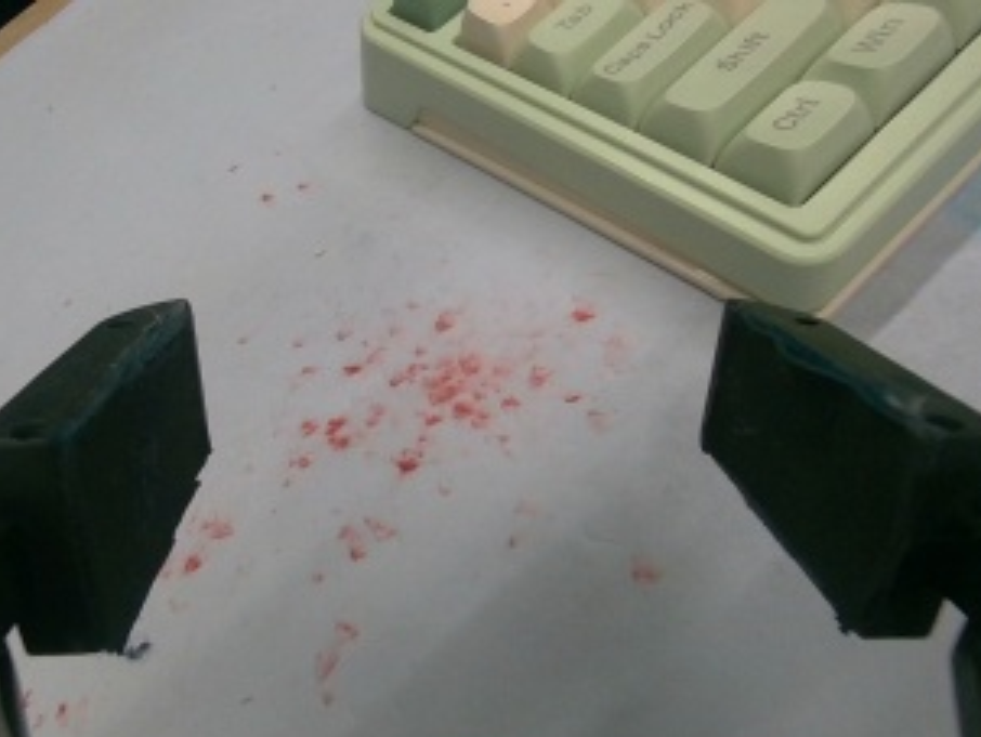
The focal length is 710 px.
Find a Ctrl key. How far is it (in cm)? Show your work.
Position in the image: (813, 124)
Opposite edges: (764, 109), (830, 176)
Size in pixels = √((830 − 764)² + (176 − 109)²) = 94 px
Real size ≈ 1.7 cm
Distance from the camera = focal length × real size / size in pixels = 710 × 1.7 / 94 = 12.8 cm
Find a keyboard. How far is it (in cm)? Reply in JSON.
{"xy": [755, 134], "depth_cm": 12.8}
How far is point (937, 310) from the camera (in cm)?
13.0
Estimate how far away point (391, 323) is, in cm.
17.3
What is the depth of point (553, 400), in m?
0.147
